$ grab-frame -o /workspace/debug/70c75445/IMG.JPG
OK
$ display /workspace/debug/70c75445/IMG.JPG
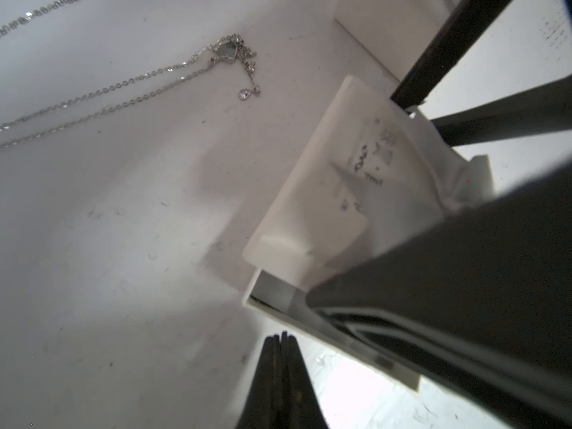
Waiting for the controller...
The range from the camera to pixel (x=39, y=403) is four inches.
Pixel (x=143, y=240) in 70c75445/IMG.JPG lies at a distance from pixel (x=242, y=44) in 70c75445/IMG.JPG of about five inches.
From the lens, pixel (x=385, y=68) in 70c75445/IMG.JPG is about six inches away.
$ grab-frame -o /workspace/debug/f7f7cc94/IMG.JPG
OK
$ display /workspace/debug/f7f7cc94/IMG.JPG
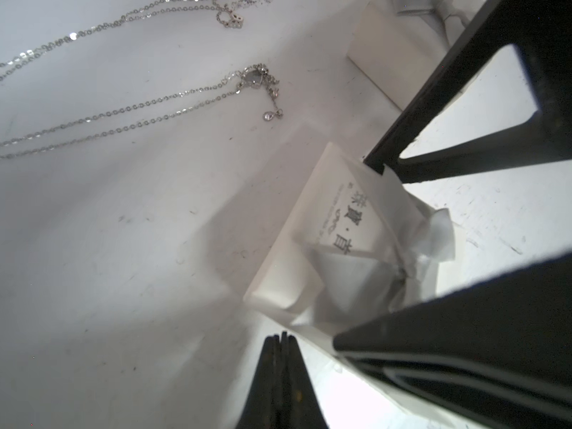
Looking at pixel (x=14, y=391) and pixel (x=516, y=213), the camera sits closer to pixel (x=14, y=391).
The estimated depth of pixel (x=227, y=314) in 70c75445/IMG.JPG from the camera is four inches.
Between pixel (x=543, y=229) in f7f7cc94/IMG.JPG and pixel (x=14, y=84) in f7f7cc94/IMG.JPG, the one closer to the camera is pixel (x=14, y=84) in f7f7cc94/IMG.JPG.
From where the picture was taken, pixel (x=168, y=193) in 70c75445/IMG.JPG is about five inches away.
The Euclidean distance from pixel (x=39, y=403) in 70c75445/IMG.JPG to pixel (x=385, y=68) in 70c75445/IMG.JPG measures nine inches.
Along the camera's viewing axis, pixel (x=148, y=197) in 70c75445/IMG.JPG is five inches out.
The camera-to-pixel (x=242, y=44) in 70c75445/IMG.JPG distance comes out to five inches.
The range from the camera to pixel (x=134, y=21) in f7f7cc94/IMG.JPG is six inches.
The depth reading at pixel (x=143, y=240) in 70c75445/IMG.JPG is four inches.
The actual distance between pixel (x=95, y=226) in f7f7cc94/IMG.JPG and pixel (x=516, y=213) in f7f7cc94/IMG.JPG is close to ten inches.
